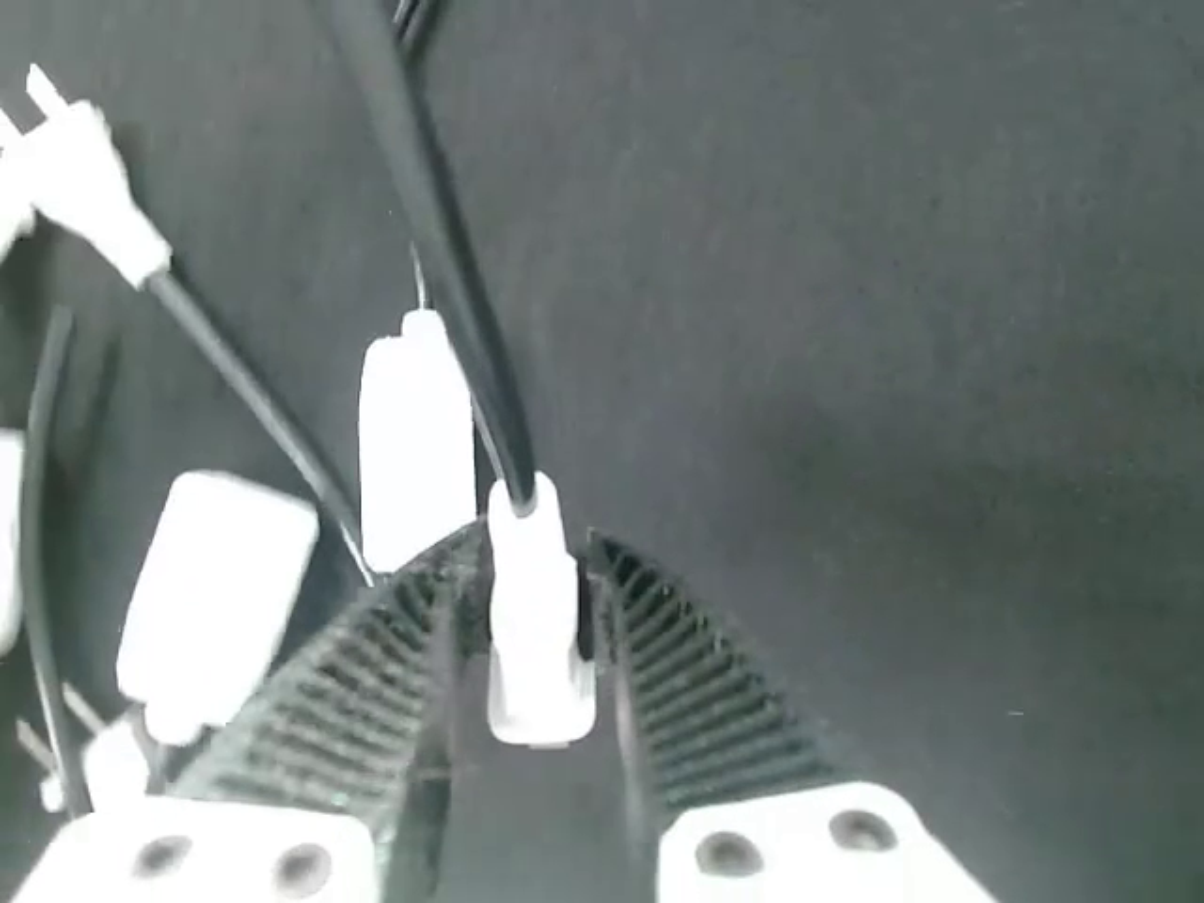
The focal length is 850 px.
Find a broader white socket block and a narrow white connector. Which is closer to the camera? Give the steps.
Broader white socket block: pixel (213, 599), depth ≈ 18.7 cm
Narrow white connector: pixel (531, 642), depth ≈ 12.0 cm
Depths: 12.0 < 18.7
Closer to the camera: narrow white connector
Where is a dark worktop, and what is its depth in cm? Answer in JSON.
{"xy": [903, 339], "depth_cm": 20.6}
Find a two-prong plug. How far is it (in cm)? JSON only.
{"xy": [81, 179], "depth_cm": 19.9}
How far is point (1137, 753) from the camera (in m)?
0.204
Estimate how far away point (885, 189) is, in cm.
20.7
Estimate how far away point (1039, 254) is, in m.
0.207
